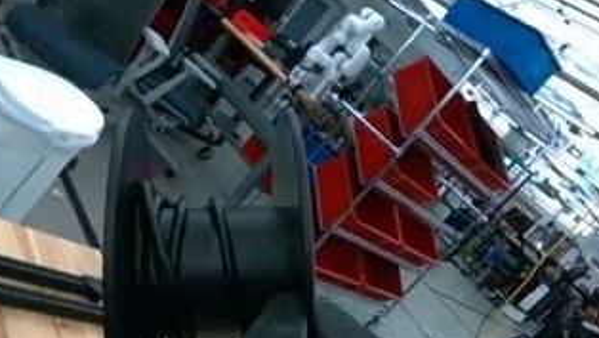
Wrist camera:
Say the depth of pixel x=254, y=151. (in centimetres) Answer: 395.3 centimetres.
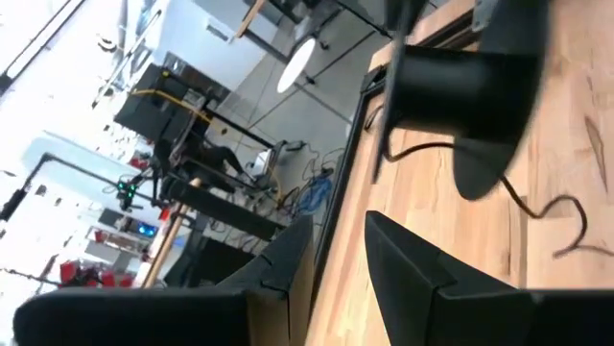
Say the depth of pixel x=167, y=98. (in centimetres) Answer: 249.2 centimetres.
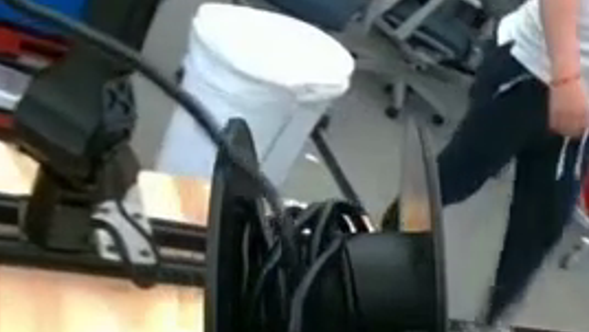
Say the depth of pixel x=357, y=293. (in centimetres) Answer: 11.7 centimetres.
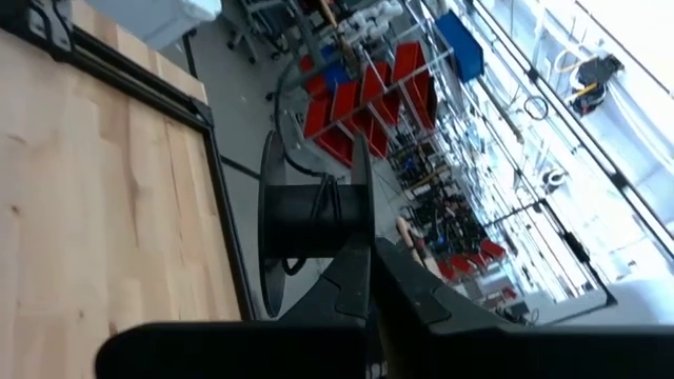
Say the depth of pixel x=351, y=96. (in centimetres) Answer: 323.2 centimetres.
